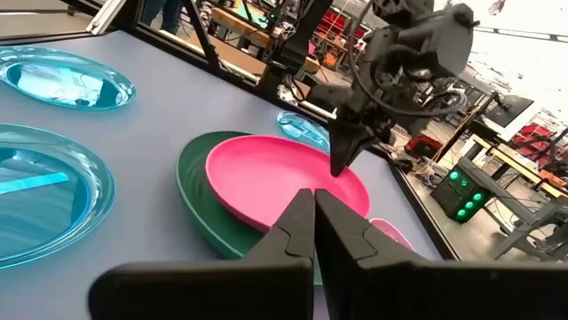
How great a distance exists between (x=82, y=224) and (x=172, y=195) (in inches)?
3.59

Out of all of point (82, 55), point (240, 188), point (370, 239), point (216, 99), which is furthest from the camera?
point (216, 99)

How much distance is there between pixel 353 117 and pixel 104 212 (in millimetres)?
288

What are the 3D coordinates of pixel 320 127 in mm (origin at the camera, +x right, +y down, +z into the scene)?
(100, -83, 743)

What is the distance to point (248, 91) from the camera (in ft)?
2.35

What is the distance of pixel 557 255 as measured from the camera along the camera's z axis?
2.65 metres

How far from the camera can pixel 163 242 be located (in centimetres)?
25.6

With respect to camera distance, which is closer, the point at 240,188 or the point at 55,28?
the point at 240,188

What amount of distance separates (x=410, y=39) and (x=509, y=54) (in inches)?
181.99

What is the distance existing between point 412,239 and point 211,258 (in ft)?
1.16

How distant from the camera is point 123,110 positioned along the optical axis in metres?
0.40

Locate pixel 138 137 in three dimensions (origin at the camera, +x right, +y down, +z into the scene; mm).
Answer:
(-182, -29, 365)

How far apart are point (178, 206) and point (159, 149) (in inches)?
3.94

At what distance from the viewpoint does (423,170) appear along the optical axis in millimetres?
3568

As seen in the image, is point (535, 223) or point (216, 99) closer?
point (216, 99)

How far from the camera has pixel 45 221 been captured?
221mm

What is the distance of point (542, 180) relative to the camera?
247.8cm

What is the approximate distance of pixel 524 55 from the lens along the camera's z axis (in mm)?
3663

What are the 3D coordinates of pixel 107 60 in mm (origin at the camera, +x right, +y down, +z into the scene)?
(-306, -174, 503)

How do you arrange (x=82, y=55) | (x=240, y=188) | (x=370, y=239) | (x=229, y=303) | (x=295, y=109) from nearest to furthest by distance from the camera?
(x=229, y=303) < (x=370, y=239) < (x=240, y=188) < (x=82, y=55) < (x=295, y=109)

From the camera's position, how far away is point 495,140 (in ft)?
10.36

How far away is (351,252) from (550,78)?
478.6 centimetres
